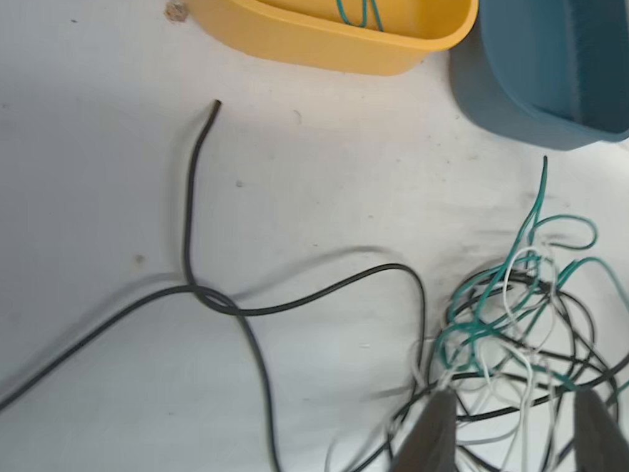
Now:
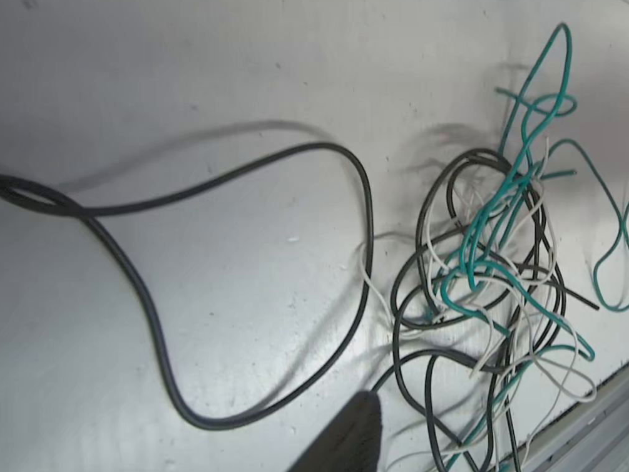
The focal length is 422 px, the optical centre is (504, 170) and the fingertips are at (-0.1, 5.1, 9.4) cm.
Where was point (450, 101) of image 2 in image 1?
[488, 234]
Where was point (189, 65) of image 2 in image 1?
[316, 218]
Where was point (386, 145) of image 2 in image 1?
[439, 264]
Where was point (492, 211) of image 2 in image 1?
[518, 312]
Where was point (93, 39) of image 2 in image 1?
[266, 202]
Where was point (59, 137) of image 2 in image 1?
[236, 264]
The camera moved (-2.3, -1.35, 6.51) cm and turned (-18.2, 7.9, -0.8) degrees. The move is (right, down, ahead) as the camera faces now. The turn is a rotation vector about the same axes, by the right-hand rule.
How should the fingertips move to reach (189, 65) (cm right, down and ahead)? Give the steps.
In image 1: (316, 218)
Lens distortion: small
With the camera's turn undone = (316, 218) rotated by (18.2, -7.9, 0.8) degrees = (237, 77)
Shift in x = 237 - 189 = 48 px
Pixels from centre = 237 - 504 = -267 px
Depth = (focal length * move right - pixels from centre * move ahead) / shift = (422 * (-2.3) - (-267) * 6.51) / 48 = (-970.6 - (-1738.17)) / 48 = 767.57 / 48 = 16.0 cm
Right of the camera: about -12.1 cm
Down from the camera: about -3.7 cm
Offset = (right, down, depth) - fingertips = (-12.1, -3.7, 16.0) - (-0.1, 5.1, 9.4) = (-12.0, -8.8, 6.6) cm
Would the fingertips close on that exact spot? no
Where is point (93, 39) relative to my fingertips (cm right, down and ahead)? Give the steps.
In image 1: (266, 202)
Lens distortion: small
With the camera's turn undone = (266, 202) rotated by (18.2, -7.9, 0.8) degrees = (174, 58)
Shift in x = 174 - 93 = 81 px
Pixels from centre = 174 - 504 = -330 px
Depth = (focal length * move right - pixels from centre * move ahead) / shift = (422 * (-2.3) - (-330) * 6.51) / 81 = (-970.6 - (-2148.3)) / 81 = 1177.7 / 81 = 14.5 cm
Right of the camera: about -14.3 cm
Down from the camera: about -4.3 cm
Offset = (right, down, depth) - fingertips = (-14.3, -4.3, 14.5) - (-0.1, 5.1, 9.4) = (-14.2, -9.4, 5.1) cm
Would the fingertips close on that exact spot? no
